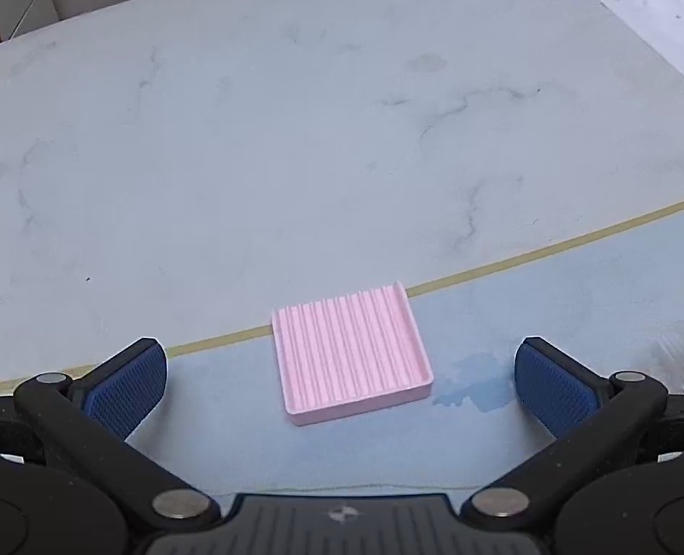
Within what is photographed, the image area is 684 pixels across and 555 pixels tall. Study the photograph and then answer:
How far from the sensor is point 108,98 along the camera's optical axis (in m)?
0.270

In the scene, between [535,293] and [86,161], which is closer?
[535,293]

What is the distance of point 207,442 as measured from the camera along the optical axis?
153mm

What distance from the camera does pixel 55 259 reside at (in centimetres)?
20.1

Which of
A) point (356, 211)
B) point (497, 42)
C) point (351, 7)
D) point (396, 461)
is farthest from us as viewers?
point (351, 7)

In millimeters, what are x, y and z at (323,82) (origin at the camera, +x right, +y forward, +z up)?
(-9, 258, 96)

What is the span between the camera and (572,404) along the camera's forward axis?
0.113m

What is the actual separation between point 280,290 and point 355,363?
42 mm

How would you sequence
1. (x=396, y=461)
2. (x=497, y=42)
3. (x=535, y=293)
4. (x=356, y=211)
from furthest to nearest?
(x=497, y=42), (x=356, y=211), (x=535, y=293), (x=396, y=461)

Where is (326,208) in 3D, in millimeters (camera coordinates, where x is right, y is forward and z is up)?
(-6, 205, 26)

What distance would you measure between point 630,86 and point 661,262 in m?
0.117

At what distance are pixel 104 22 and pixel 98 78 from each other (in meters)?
0.085

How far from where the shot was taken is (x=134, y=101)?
265 millimetres

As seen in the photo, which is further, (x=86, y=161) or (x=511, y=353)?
(x=86, y=161)

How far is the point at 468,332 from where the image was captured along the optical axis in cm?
16.8

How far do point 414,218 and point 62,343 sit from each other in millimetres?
137

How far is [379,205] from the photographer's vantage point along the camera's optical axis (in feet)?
0.671

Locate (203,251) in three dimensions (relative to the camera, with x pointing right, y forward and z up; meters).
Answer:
(-0.051, 0.198, 0.009)

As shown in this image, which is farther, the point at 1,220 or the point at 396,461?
the point at 1,220

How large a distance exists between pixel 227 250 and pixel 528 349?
11.2 cm

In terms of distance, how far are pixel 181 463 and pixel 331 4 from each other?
281 mm

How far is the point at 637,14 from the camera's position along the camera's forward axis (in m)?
0.285

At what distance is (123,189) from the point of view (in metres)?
0.224
